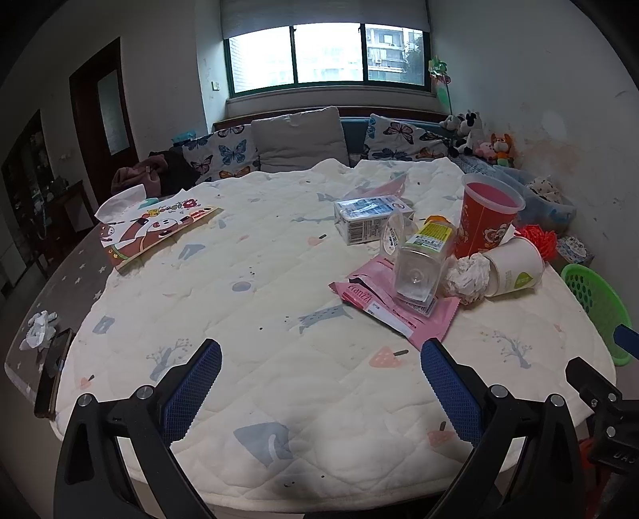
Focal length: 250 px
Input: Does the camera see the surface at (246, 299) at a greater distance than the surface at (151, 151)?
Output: No
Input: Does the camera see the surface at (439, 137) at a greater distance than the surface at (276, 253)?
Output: Yes
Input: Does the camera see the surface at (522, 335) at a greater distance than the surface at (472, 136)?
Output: No
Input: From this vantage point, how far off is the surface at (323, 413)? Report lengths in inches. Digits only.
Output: 6.9
